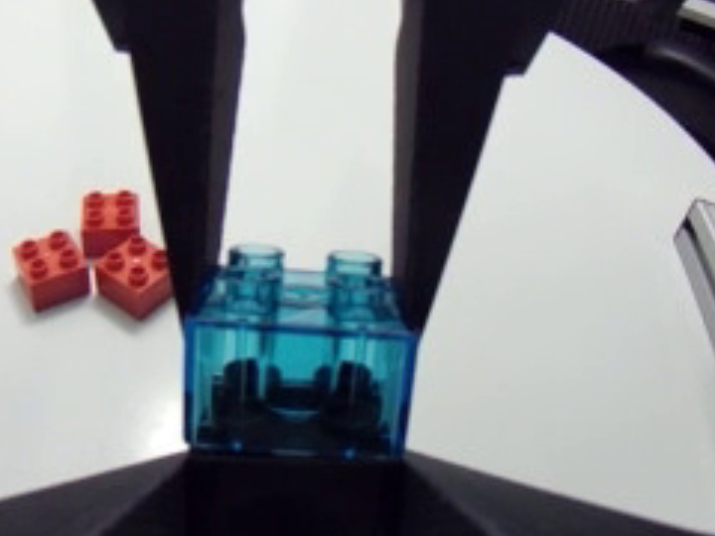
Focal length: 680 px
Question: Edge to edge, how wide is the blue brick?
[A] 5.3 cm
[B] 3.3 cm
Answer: [B] 3.3 cm

